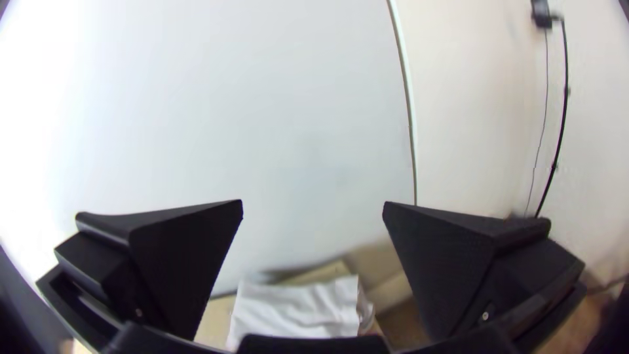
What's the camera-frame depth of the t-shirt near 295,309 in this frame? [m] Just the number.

0.413

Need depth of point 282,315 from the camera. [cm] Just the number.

40.3

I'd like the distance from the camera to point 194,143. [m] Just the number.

0.360

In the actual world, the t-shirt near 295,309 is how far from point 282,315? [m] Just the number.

0.036

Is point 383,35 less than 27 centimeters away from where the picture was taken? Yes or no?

no

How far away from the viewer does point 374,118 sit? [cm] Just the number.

44.5

